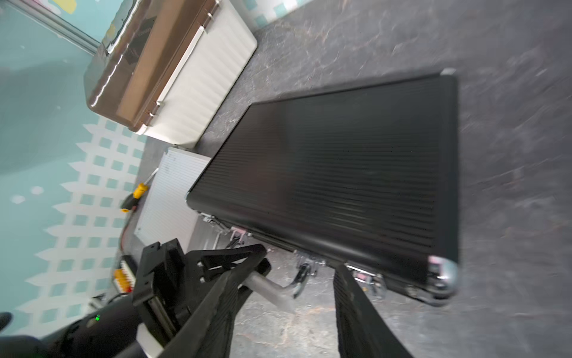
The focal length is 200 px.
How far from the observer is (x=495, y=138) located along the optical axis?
223mm

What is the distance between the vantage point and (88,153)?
0.64 metres

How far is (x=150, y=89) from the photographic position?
40.0cm

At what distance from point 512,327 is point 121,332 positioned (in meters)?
0.34

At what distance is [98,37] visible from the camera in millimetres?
646

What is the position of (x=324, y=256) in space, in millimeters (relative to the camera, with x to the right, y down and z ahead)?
(35, 62, 161)

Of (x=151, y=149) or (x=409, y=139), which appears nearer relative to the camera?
(x=409, y=139)

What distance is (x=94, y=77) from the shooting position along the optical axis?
380 millimetres

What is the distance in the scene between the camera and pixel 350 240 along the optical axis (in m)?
0.15

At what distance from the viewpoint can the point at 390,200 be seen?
0.16 metres

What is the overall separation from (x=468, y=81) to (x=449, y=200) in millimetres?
203

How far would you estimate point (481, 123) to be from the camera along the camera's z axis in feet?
0.76

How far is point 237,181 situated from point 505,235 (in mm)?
296

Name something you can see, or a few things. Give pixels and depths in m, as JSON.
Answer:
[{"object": "silver case", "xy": [166, 201], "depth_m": 0.426}, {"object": "black case", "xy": [333, 174], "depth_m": 0.197}, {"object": "handle", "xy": [301, 276], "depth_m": 0.174}]

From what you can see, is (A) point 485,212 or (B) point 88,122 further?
(B) point 88,122

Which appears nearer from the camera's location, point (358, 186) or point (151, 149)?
point (358, 186)

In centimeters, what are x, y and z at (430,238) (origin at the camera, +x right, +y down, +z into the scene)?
(9.6, 3.9, 12.9)

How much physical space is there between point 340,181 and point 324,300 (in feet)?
0.58
